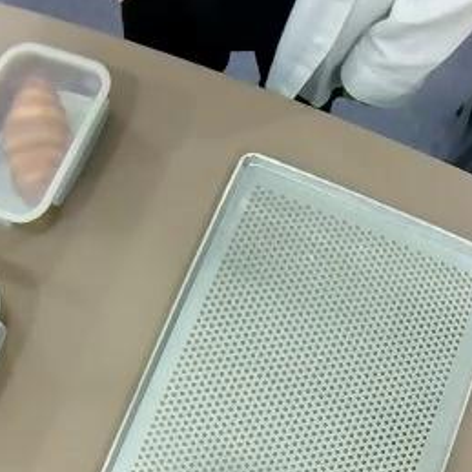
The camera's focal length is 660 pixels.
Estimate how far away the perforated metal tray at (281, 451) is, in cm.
65.6
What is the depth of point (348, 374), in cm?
64.6
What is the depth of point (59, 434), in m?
0.622
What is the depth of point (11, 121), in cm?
67.4
